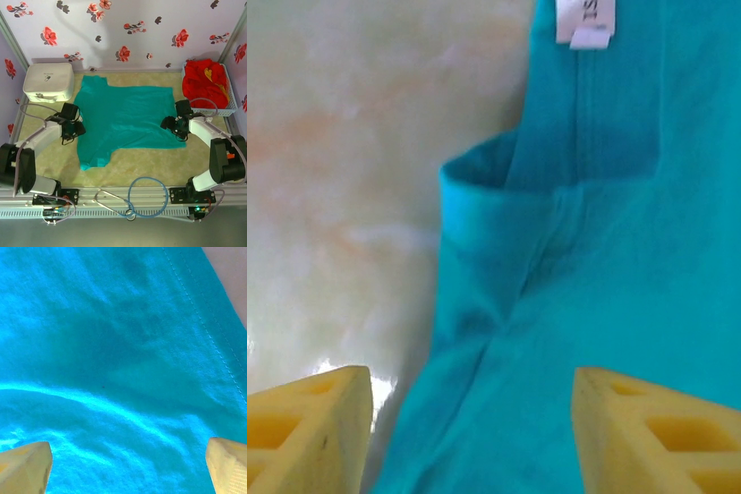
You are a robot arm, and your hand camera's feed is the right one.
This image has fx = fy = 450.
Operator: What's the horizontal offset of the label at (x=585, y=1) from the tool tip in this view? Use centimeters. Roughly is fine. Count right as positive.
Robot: 3
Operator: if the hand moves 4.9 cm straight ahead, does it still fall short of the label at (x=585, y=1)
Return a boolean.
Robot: true
